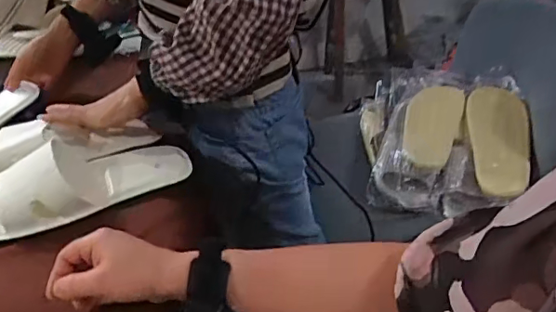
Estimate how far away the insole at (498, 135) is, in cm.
101.1
